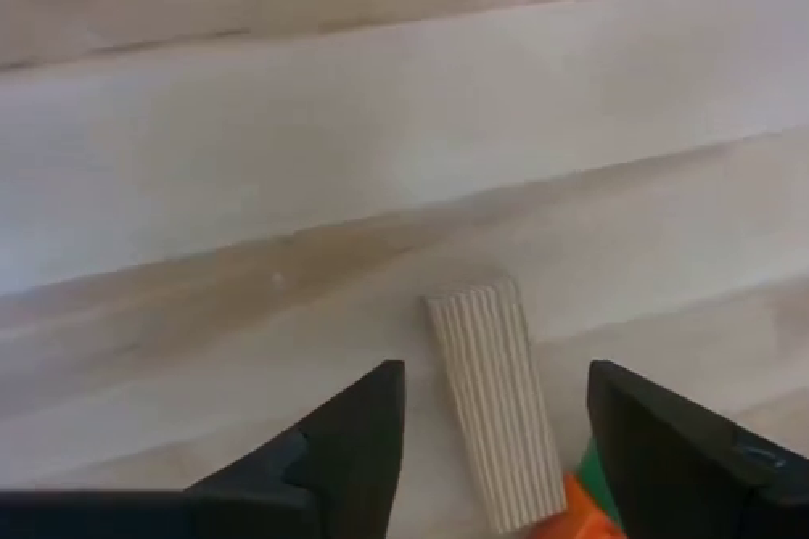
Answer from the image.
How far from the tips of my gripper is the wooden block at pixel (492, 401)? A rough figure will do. 3 centimetres from the fingertips.
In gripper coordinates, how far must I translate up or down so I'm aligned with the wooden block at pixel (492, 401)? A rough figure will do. You'd move 2 centimetres down.
